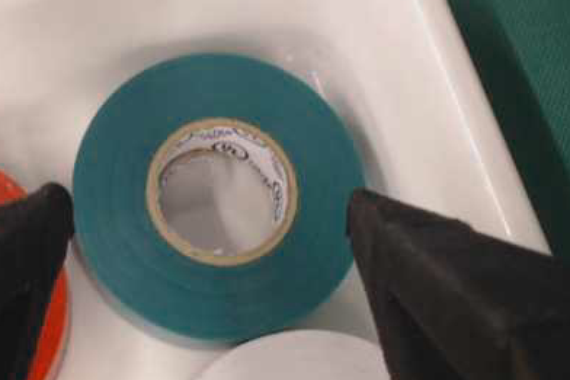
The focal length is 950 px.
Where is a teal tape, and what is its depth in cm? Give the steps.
Pixel: (199, 300)
Edges: (194, 337), (236, 56)
Size in pixels = √((236 − 194)² + (337 − 56)²) = 284 px
Real size ≈ 7.2 cm
Distance = focal length × real size / size in pixels = 950 × 7.2 / 284 = 24.1 cm
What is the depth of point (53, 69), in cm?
24.1
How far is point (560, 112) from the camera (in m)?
0.264
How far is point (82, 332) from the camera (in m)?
0.231
